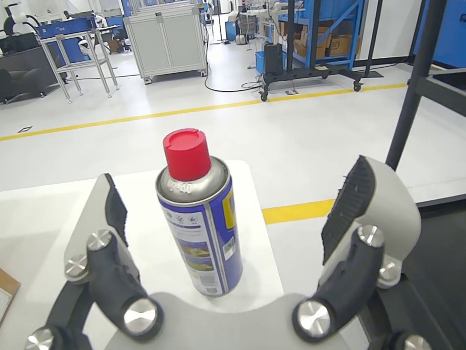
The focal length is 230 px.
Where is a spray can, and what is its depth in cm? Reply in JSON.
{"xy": [198, 223], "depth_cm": 17.7}
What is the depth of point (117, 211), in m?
0.101
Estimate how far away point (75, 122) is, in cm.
249.2
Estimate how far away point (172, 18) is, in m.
3.272
